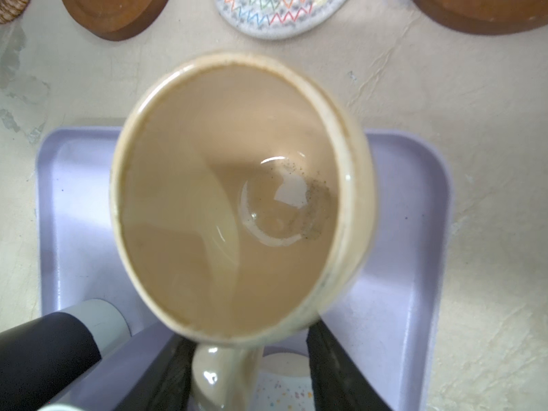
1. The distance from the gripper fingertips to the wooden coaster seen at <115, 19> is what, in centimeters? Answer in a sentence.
Distance from the claw tips to the wooden coaster seen at <115, 19> is estimated at 22.7 centimeters.
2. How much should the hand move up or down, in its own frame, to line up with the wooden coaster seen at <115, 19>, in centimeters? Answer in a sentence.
The TCP, moving up or down in gripper coordinates to center on the wooden coaster seen at <115, 19>, needs to go 12.7 centimeters up.
